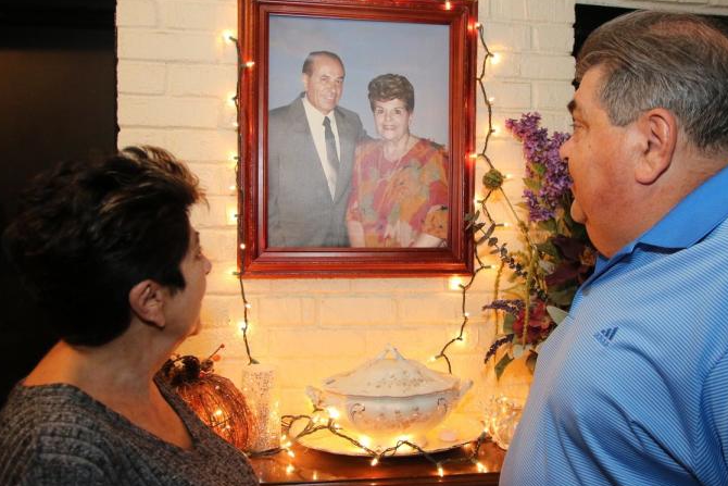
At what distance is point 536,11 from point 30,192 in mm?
1547

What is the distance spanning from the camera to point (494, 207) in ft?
6.65

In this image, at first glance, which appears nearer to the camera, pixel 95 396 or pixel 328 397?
pixel 95 396

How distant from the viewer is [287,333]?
6.34 feet

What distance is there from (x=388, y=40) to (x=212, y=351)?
3.30 ft

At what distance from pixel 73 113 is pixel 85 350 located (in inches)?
45.8

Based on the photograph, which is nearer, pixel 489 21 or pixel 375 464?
pixel 375 464

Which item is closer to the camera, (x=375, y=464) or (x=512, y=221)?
(x=375, y=464)

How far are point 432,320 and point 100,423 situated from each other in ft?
3.82

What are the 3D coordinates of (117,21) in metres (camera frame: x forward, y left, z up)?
(1.85, 0.66, 0.59)

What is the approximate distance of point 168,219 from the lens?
112 cm

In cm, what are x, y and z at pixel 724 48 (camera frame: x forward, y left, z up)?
(101, -53, 29)

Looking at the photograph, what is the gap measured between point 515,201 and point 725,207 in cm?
109

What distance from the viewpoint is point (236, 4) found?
6.21 feet

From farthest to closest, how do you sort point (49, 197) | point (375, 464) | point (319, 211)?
point (319, 211)
point (375, 464)
point (49, 197)

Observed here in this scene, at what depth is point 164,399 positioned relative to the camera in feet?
4.27

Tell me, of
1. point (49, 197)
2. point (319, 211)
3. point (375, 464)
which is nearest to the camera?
point (49, 197)

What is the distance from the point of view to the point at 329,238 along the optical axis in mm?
1923

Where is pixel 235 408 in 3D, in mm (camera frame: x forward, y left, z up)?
(1656, 312, -401)

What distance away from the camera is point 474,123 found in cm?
199

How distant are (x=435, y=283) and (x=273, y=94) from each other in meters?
0.71

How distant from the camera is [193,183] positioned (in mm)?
1221

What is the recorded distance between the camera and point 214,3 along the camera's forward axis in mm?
1880
